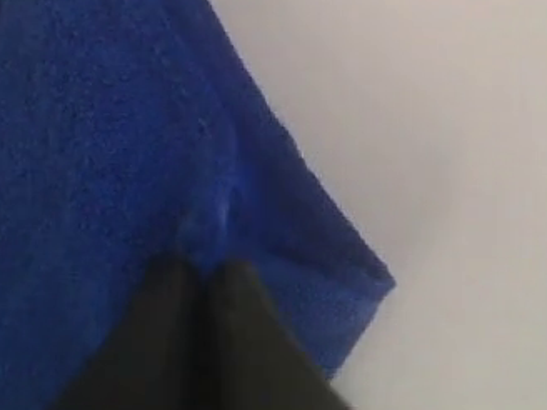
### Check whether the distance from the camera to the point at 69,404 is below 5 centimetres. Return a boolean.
false

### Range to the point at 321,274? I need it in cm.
19.6 centimetres

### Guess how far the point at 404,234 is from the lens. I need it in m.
0.216 metres

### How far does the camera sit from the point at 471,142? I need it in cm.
21.3 centimetres

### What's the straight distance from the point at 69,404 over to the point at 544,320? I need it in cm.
15.7 centimetres

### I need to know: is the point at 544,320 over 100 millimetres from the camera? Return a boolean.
true

